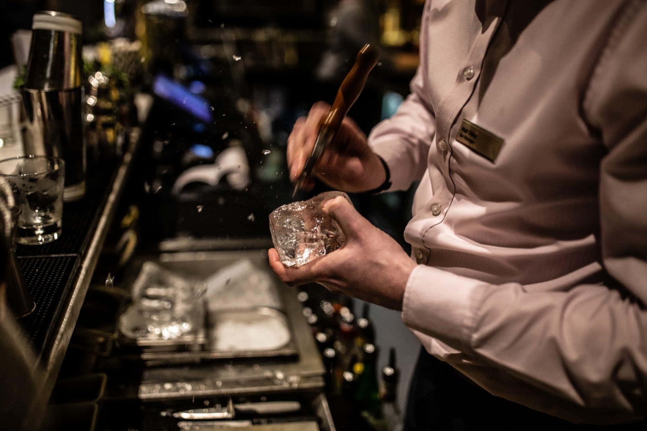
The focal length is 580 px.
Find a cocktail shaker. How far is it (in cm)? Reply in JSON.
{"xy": [57, 96], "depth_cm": 84.2}
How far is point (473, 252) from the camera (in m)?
0.695
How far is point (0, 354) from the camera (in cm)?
53.2
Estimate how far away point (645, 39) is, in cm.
55.0
